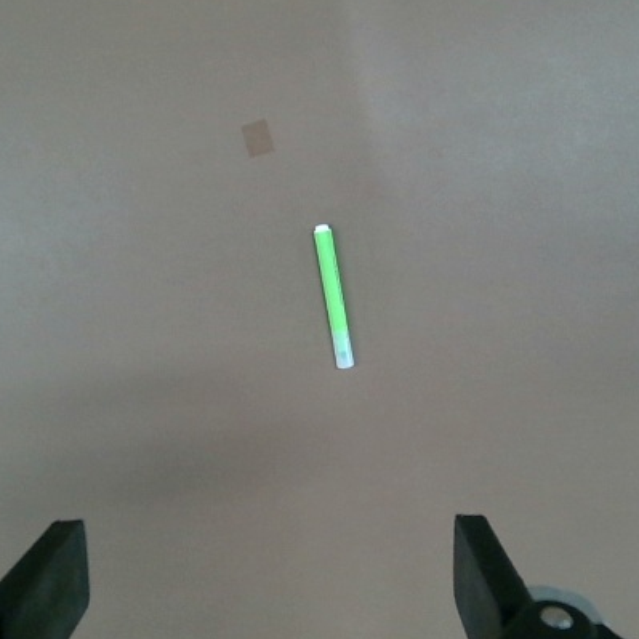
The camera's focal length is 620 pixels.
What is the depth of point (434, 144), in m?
0.557
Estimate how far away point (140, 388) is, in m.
0.590
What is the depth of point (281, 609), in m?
0.602
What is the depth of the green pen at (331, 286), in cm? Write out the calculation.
Physical size ≈ 13.4 cm
Edge pixels: (321, 224), (345, 368)
Size in pixels = √((345 − 321)² + (368 − 224)²) = 146 px
Distance = focal length × physical size ÷ size in pixels = 620 × 13.4 ÷ 146 = 56.9 cm
